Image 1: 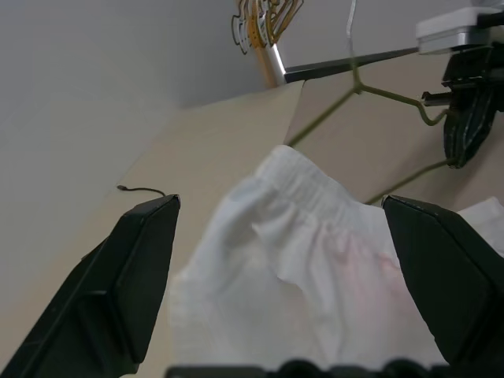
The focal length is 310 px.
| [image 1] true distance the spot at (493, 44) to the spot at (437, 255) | 27.5 cm |
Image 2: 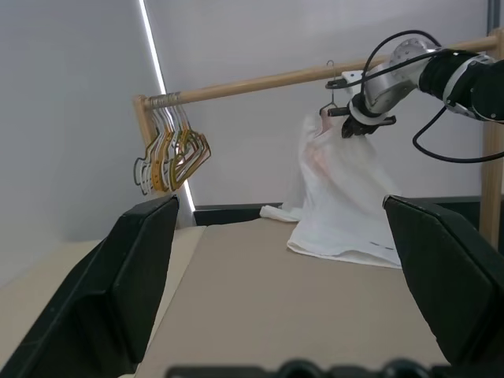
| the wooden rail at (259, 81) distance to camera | 70.7 cm |
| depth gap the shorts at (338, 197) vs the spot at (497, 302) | 59.6 cm |
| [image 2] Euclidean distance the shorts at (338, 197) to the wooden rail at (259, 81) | 31.5 cm |
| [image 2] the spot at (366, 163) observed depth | 60.0 cm |
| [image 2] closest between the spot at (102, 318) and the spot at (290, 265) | The spot at (102, 318) |
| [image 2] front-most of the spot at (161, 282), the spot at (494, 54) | The spot at (161, 282) |
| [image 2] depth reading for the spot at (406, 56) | 41.7 cm |
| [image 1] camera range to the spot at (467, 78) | 26.6 cm |
